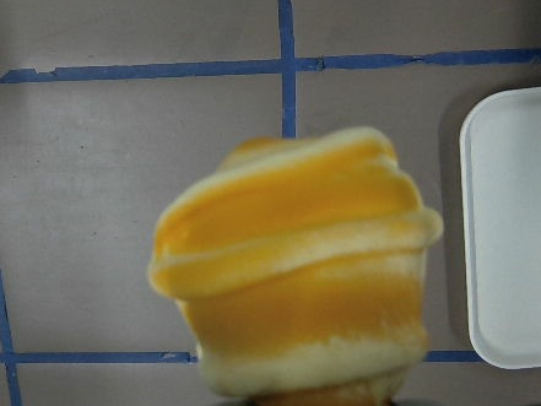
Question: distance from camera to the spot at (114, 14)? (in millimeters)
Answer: 404

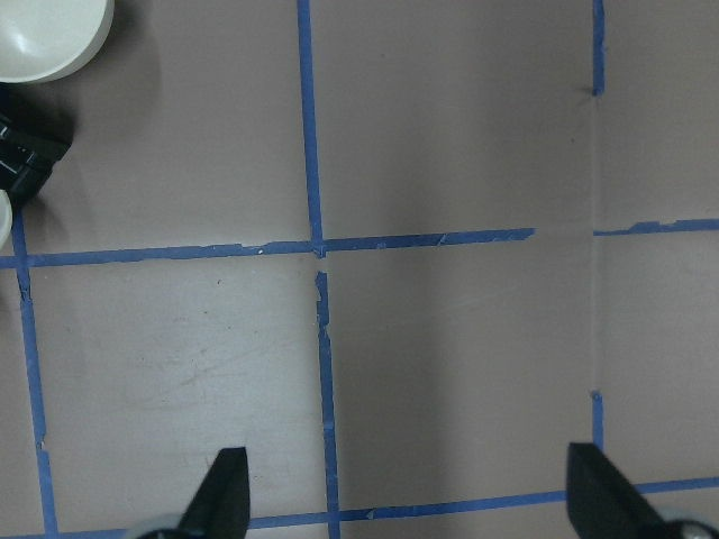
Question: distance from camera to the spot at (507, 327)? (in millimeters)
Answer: 452

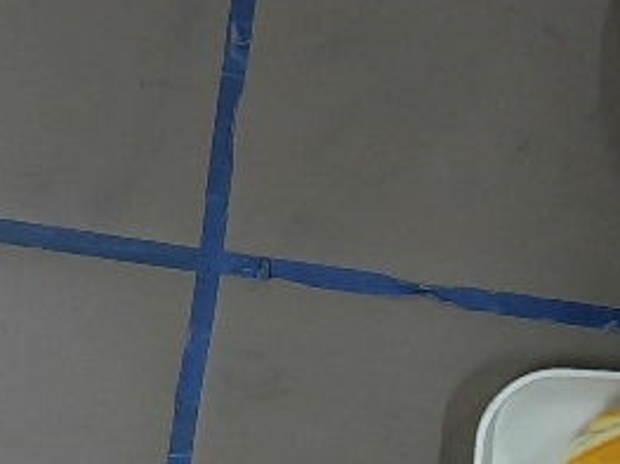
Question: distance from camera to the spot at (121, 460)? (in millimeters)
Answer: 456

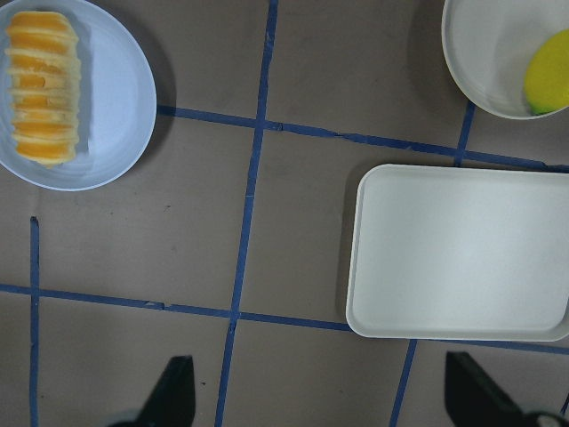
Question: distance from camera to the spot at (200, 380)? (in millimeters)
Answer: 542

